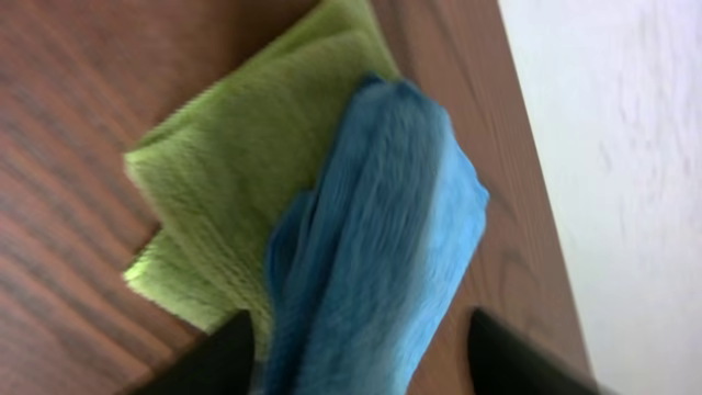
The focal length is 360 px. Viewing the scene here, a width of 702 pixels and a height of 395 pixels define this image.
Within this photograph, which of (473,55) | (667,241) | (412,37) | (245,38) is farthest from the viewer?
(667,241)

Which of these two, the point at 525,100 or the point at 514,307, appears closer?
the point at 525,100

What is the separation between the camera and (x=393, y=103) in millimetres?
154

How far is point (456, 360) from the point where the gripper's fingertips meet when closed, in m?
0.28

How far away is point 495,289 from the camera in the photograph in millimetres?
355

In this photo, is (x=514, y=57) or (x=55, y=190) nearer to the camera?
(x=55, y=190)

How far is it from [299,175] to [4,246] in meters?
0.11

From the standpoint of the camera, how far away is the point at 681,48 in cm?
26.5

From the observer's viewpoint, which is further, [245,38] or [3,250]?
[245,38]

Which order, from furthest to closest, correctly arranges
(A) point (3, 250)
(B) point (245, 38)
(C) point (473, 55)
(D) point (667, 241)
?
(D) point (667, 241) → (C) point (473, 55) → (B) point (245, 38) → (A) point (3, 250)

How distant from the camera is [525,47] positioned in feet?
1.06

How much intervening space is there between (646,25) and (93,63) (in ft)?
1.17

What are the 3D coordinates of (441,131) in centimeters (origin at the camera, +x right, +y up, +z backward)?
(3.9, 3.0, -15.8)

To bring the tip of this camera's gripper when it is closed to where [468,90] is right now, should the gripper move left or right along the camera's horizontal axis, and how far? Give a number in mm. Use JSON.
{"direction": "right", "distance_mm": 93}

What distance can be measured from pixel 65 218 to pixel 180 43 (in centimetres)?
8.3

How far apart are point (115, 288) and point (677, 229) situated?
1.579 ft

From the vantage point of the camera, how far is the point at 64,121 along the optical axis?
129 millimetres

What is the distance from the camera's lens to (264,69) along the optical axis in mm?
157

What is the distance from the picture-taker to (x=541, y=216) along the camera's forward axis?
1.326 feet

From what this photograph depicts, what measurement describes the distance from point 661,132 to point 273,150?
1.127ft

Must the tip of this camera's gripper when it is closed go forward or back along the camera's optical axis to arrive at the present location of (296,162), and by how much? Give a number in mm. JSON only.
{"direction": "forward", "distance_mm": 66}

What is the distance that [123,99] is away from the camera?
13.9 centimetres

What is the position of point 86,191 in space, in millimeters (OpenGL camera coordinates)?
(-103, 3, -136)

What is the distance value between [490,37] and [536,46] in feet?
0.18

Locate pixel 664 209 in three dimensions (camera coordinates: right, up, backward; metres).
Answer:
(0.312, -0.011, -0.355)

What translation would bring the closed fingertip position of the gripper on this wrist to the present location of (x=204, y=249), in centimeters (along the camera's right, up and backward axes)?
(-6.4, 1.2, -5.9)

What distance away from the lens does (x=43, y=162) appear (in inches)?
4.98
